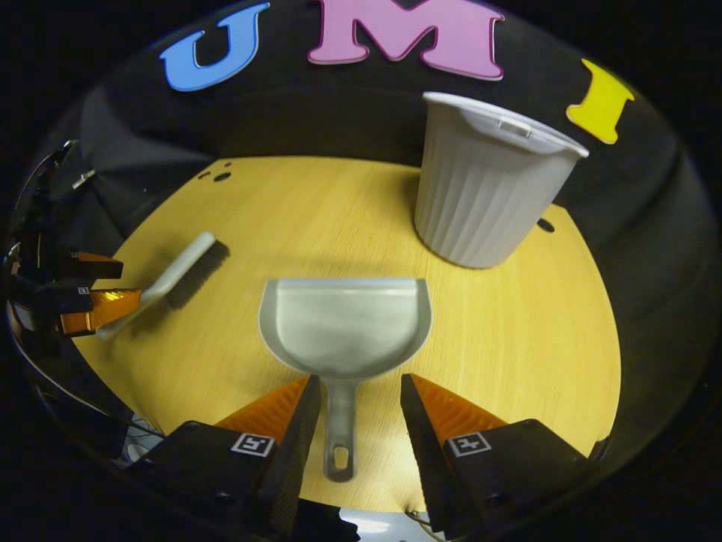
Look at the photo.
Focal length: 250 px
nearer the camera, point (562,326) or point (391,126): point (562,326)
nearer the camera, point (245,193) or point (460,151): point (460,151)
nearer the camera, point (491,275) or point (300,117): point (491,275)
est. distance point (491,275) to point (300,117) (mm): 568
point (375,259) depth estimate (mm): 361
